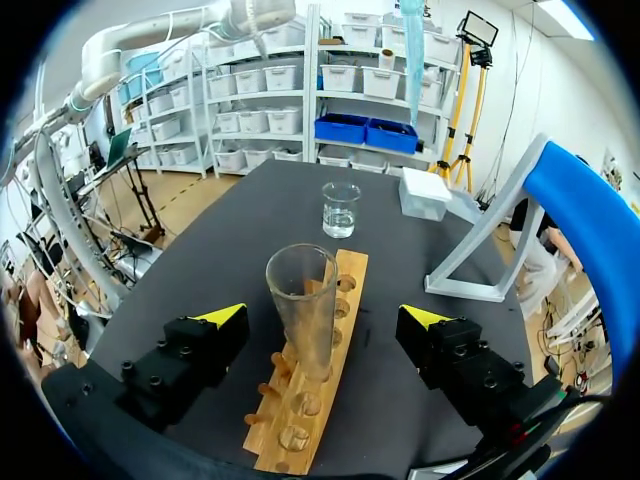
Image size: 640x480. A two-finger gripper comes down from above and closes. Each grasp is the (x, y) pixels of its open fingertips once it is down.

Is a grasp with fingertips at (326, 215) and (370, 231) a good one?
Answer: No

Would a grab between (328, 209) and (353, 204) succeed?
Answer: No

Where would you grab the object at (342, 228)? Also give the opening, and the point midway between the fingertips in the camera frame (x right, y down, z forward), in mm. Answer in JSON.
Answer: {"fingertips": [[316, 203], [364, 208]], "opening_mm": 86, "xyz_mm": [28, -49, 368]}

